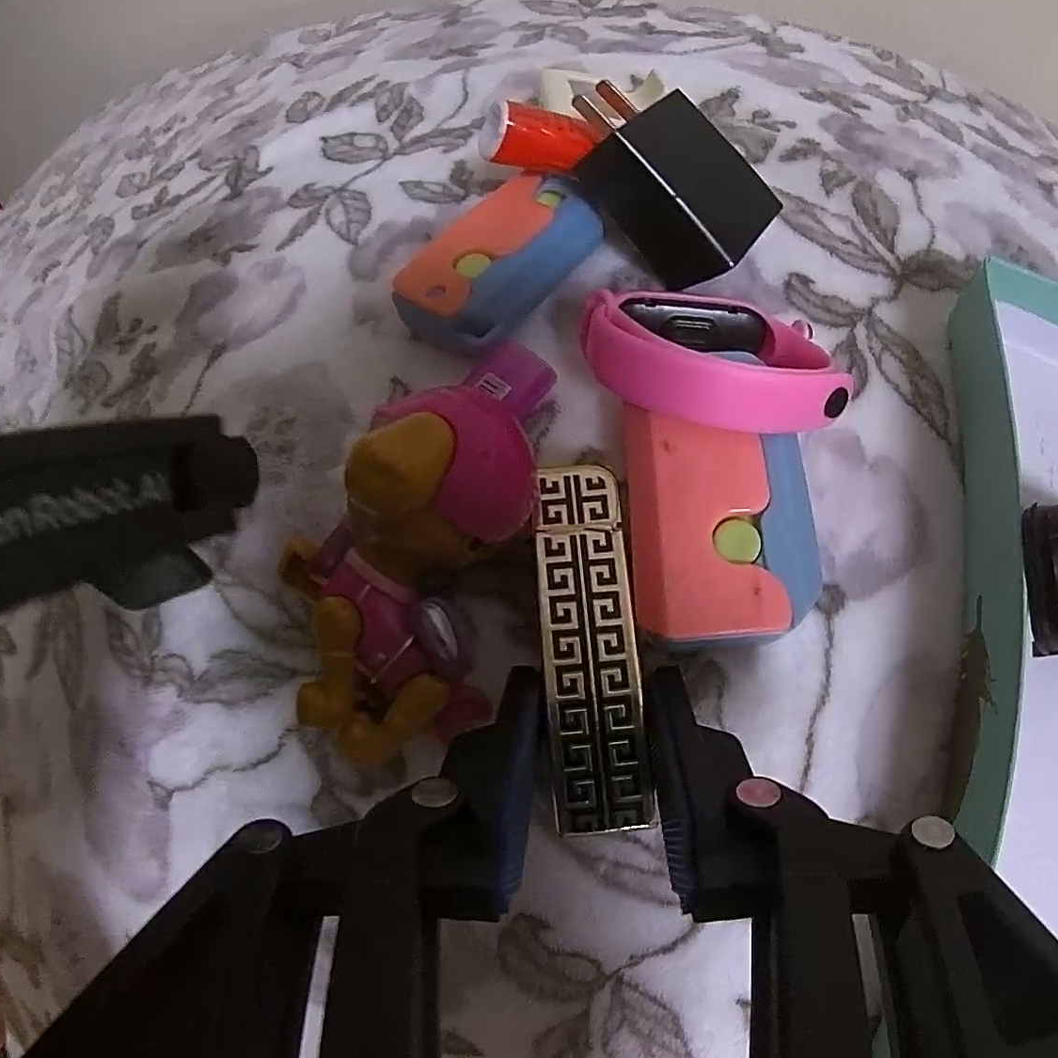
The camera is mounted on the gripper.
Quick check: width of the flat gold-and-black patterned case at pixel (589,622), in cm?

1.9 cm

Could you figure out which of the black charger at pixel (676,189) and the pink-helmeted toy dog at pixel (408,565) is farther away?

The black charger

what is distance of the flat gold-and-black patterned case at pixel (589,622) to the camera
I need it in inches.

4.6 in

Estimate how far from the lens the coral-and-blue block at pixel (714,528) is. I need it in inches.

4.6 in

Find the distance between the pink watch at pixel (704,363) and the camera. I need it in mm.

114 mm

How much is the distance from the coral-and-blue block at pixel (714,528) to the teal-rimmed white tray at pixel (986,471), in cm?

7.6 cm

